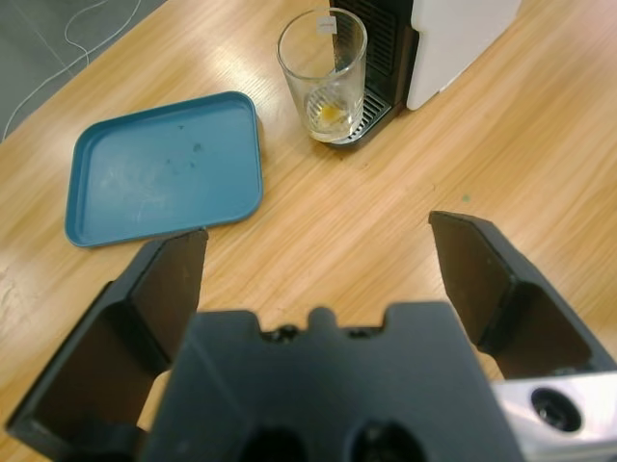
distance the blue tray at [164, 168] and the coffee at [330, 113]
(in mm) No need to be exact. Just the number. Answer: 217
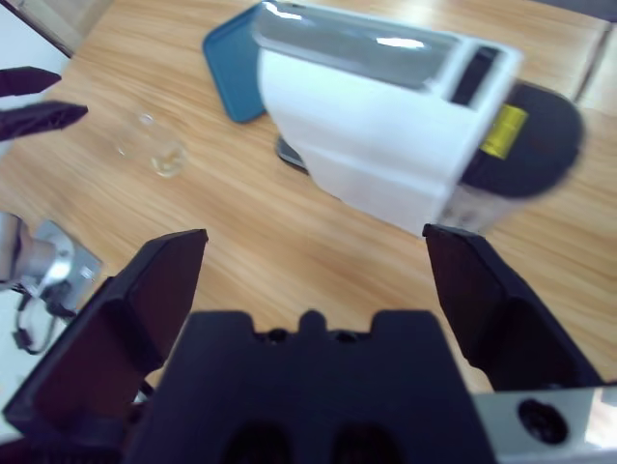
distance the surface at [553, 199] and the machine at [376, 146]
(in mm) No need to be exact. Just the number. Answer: 277
